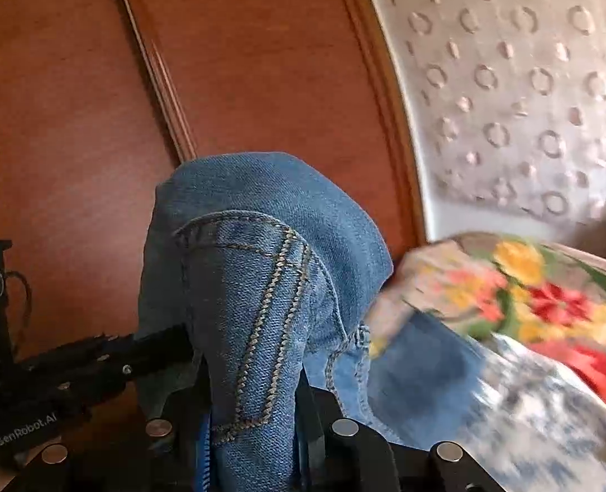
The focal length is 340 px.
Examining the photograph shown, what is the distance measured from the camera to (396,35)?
5.686 feet

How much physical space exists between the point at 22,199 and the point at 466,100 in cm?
193.6

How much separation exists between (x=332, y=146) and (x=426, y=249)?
498 millimetres

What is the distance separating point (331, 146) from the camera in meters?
0.923

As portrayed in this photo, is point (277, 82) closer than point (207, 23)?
No

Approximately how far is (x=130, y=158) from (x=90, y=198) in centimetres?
12.0

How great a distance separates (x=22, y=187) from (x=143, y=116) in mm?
296

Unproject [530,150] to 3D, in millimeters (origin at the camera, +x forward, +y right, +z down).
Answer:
(1482, 1172, -509)

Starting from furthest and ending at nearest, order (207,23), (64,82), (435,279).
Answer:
(435,279) > (207,23) > (64,82)

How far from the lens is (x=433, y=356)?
0.409 m

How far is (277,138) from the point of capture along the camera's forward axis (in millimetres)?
811

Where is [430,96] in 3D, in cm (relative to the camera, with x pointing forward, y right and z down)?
(178.4, 74.6, -85.1)

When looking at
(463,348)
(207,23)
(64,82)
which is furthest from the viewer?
(207,23)

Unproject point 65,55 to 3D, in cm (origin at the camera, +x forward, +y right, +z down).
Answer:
(53.1, -46.4, -42.1)

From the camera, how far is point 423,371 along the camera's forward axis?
15.66 inches

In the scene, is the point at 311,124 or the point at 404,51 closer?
the point at 311,124

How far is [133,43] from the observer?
61.8cm

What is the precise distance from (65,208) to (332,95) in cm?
72.0

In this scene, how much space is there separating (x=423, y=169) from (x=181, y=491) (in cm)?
219.2

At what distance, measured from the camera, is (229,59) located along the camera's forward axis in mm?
707

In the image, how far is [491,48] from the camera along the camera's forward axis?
1.381 m

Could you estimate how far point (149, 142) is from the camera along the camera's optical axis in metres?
0.681

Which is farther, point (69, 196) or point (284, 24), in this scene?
point (284, 24)
